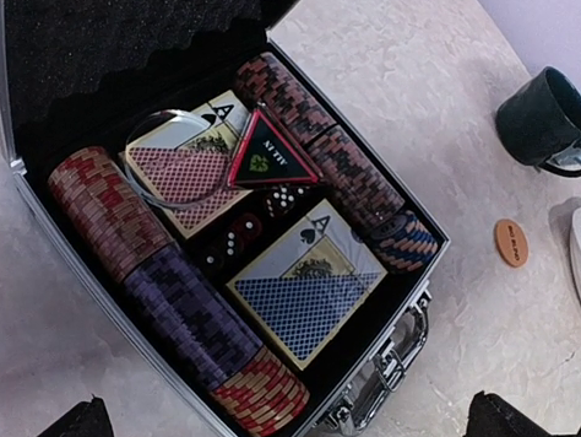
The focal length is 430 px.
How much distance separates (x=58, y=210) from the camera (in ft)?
0.67

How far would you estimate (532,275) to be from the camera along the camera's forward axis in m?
0.38

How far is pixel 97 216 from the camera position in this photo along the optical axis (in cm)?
19.9

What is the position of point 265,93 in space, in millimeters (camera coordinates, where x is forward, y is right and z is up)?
(276, -16, 82)

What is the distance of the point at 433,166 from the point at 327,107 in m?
0.13

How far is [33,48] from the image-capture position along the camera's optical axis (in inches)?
5.57

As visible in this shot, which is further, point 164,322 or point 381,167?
point 381,167

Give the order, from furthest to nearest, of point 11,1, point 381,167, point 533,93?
point 533,93 > point 381,167 > point 11,1

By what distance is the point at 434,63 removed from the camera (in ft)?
1.46

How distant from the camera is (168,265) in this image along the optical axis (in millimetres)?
203

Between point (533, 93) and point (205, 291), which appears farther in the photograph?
point (533, 93)

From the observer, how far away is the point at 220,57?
0.890 ft

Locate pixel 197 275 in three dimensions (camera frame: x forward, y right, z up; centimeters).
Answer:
(21.2, -4.6, -2.8)

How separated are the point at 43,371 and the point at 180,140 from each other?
0.15 meters

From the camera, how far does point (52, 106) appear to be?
19.9 centimetres

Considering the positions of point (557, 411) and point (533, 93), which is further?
point (533, 93)

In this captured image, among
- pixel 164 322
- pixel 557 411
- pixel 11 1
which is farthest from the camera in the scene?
pixel 557 411

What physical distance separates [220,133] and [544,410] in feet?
1.21

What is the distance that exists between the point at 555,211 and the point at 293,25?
35.9 cm

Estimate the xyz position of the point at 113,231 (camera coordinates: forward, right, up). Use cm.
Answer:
(19.9, -8.6, -0.6)

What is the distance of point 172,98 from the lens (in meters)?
0.25

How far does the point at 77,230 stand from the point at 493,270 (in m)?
0.33

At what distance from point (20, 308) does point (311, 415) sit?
0.554 ft
